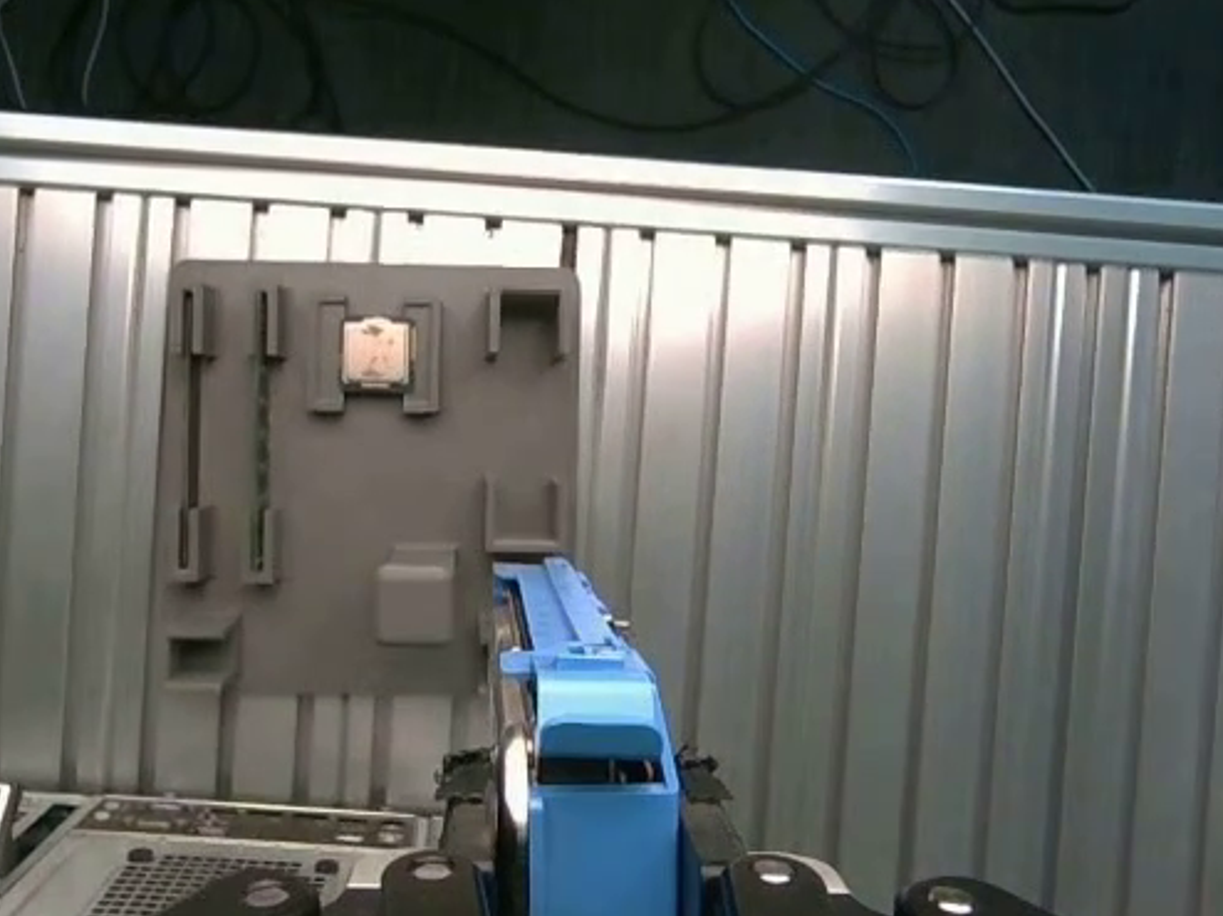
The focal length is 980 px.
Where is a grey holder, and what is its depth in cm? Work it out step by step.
Position in the image: (367, 419)
Edge pixels: (362, 690), (371, 265)
Apparent span = sqrt((371 - 362)^2 + (690 - 265)^2) = 425 px
True span: about 21.5 cm
Depth = focal length * true span / apparent span = 980 * 21.5 / 425 = 49.6 cm
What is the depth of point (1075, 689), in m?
0.512
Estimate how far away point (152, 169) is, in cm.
49.8
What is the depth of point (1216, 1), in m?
1.354
